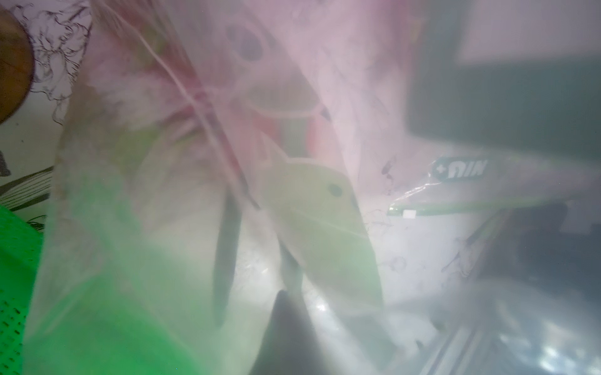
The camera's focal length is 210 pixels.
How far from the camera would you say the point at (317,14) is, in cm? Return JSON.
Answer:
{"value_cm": 26.8}
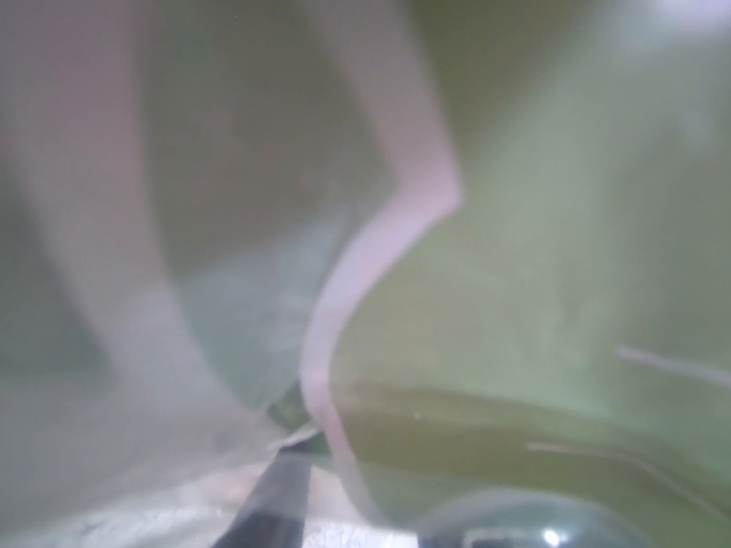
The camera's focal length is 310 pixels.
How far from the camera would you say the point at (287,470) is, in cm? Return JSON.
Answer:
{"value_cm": 7.5}
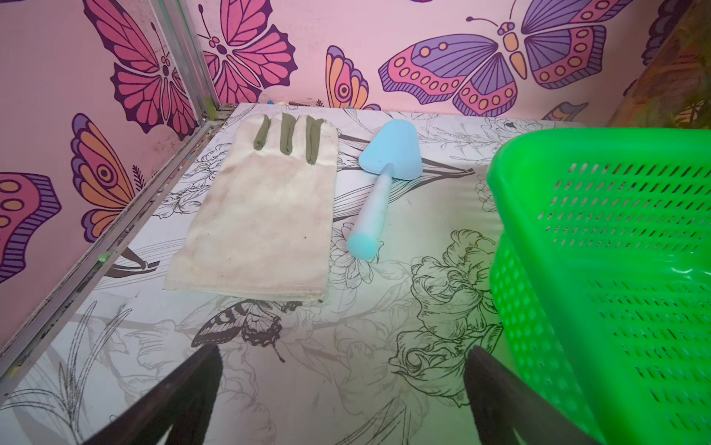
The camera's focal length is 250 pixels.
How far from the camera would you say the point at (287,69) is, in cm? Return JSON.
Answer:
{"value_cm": 39.3}
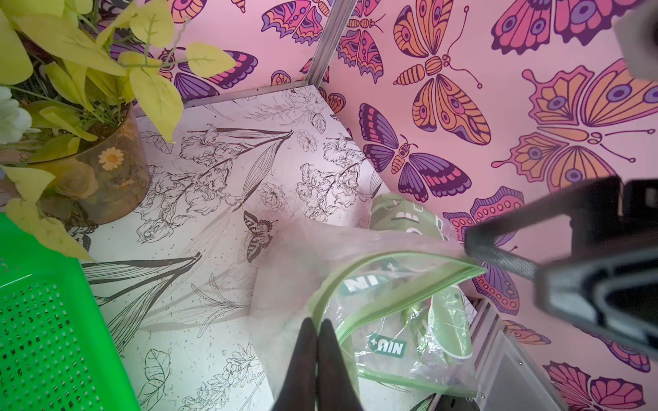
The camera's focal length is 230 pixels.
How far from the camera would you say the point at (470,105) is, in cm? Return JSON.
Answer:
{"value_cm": 45.2}
